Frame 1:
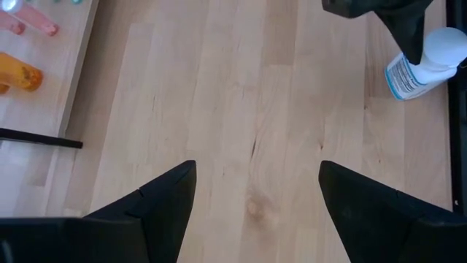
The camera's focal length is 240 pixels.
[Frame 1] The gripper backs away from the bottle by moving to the left.
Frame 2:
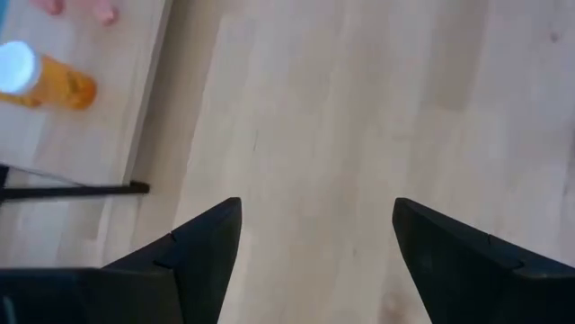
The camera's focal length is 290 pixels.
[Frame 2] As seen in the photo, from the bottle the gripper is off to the right.
